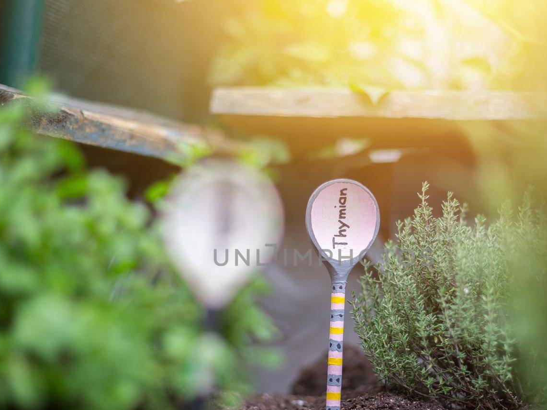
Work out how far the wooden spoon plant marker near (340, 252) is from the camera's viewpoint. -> About 71.9 cm
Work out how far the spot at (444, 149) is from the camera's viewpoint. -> About 84.5 cm
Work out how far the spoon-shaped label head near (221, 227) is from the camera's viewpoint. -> About 42.2 cm
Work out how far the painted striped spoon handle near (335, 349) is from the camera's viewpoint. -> About 70.3 cm
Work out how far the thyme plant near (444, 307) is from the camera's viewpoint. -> About 65.8 cm
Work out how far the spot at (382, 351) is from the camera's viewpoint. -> About 69.2 cm
